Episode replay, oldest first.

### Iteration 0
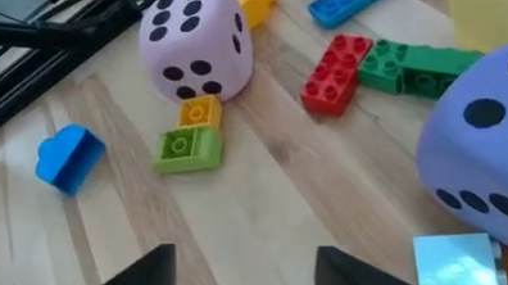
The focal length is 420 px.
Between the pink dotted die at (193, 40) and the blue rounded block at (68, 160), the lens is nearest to the pink dotted die.
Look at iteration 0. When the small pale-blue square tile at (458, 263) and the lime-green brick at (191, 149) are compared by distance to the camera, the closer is the small pale-blue square tile.

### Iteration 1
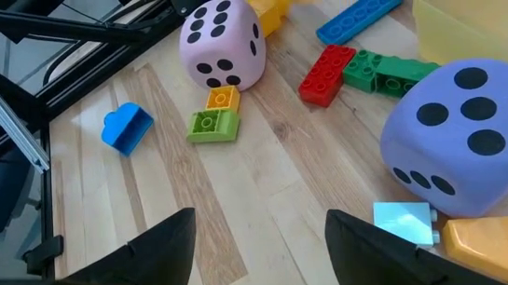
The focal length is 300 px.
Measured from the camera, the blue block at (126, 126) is 0.389 m away.
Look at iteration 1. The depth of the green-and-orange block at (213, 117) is 0.350 m.
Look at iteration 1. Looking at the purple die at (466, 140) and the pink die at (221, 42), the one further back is the pink die.
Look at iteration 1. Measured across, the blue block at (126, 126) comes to 0.059 m.
